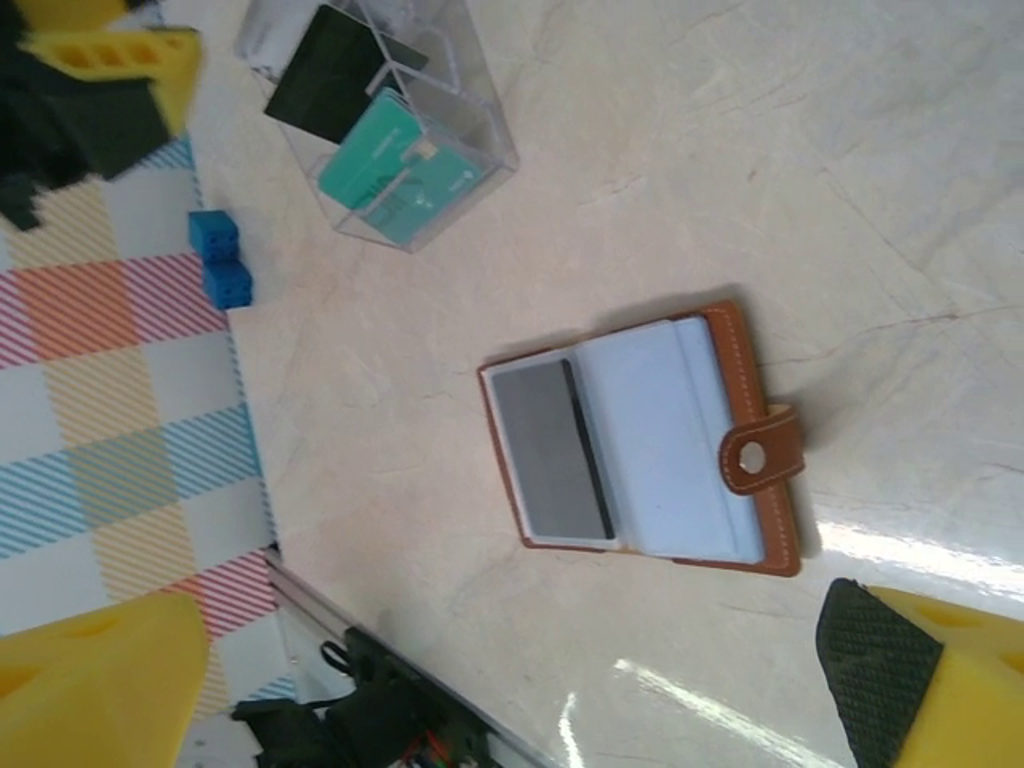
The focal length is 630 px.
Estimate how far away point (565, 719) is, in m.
0.372
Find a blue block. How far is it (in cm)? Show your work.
Position in the image: (212, 228)
Endpoints: (212, 212), (215, 261)
Size in pixels = sqrt((215 - 212)^2 + (261 - 212)^2) = 49 px
True size: about 4.6 cm
Depth = focal length * true size / size in pixels = 630 * 4.6 / 49 = 59.1 cm
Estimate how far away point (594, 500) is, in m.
0.289
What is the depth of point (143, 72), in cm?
23.6
